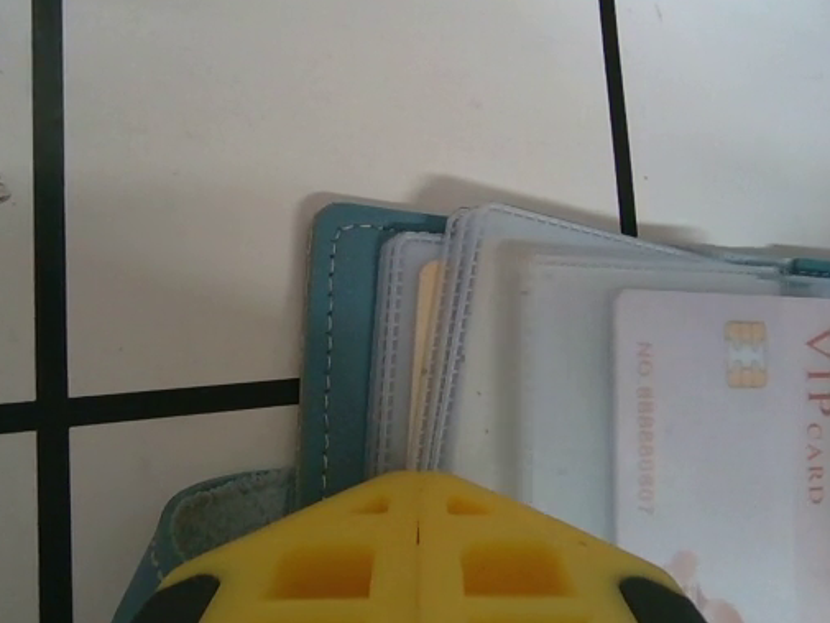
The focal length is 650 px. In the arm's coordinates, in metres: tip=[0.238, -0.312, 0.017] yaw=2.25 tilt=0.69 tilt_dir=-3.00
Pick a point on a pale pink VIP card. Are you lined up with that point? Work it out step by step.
Pale pink VIP card: at (738, 469)
Where the gripper would land, going straight down: (392, 489)
Offset right in the image ≈ 0.055 m
Offset up in the image ≈ 0.002 m
Image right, in the arm's axes = (cos(yaw), sin(yaw)) = (cos(2.25), sin(2.25)) = (-0.628, 0.778)
Image up, in the arm's axes = (-sin(yaw), cos(yaw)) = (-0.778, -0.628)
Move = offset right * image right + offset up * image up = 0.055 * (-0.628, 0.778) + 0.002 * (-0.778, -0.628) = (-0.036, 0.042) m
Target = tip + move = (0.238, -0.312) + (-0.036, 0.042) = (0.202, -0.270) m
Distance to move = sqrt((-0.036)^2 + 0.042^2) = 0.055 m
Lined up (within 0.02 m)? 0.055 >= 0.02, so no
